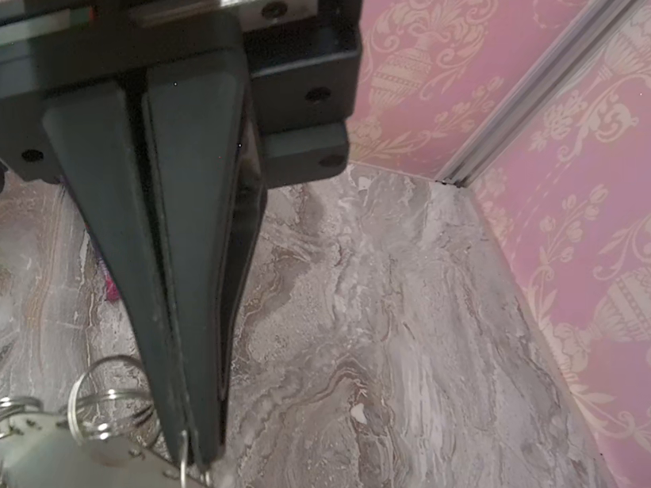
<question>Depth estimate for pixel (x=576, y=345), please. I need it in m. Answer in a sentence.</question>
<answer>Pixel (x=576, y=345) sits 0.815 m from the camera.</answer>
<question>Depth estimate for pixel (x=108, y=202), please. I need it in m. Answer in a sentence.</question>
<answer>Measured from the camera, pixel (x=108, y=202) is 0.106 m away.</answer>
<question>Compare the depth of pixel (x=449, y=185) and pixel (x=635, y=105); which is closer to the camera? Answer in a sentence.</question>
<answer>Of pixel (x=449, y=185) and pixel (x=635, y=105), the camera is closer to pixel (x=635, y=105).</answer>
<question>Give me the range from the camera to pixel (x=300, y=427). I need it in m. Answer in a sentence.</question>
<answer>The distance from the camera to pixel (x=300, y=427) is 0.535 m.</answer>
<question>Are the camera and pixel (x=17, y=131) separated by more than 0.3 m?</question>
<answer>No</answer>
<question>What depth does the camera see pixel (x=576, y=17) at? I need it in m. Answer in a sentence.</question>
<answer>The distance from the camera to pixel (x=576, y=17) is 0.853 m.</answer>
<question>Between pixel (x=108, y=202) and pixel (x=576, y=17), what's the distance? I need it in m. Answer in a sentence.</question>
<answer>In the real scene, pixel (x=108, y=202) and pixel (x=576, y=17) are separated by 0.876 m, point to point.</answer>
<question>Give the 3D distance separating pixel (x=635, y=105) and pixel (x=300, y=427). I need it in m. Answer in a sentence.</question>
<answer>The 3D distance between pixel (x=635, y=105) and pixel (x=300, y=427) comes to 0.589 m.</answer>
